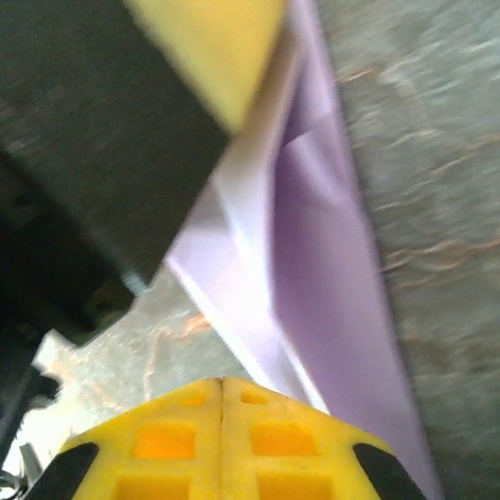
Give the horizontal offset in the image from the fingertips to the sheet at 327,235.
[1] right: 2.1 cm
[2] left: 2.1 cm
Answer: [1]
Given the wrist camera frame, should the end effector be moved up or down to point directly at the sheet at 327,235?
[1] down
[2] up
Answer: [2]
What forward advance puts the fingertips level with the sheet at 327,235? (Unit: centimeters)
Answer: 1.0 cm
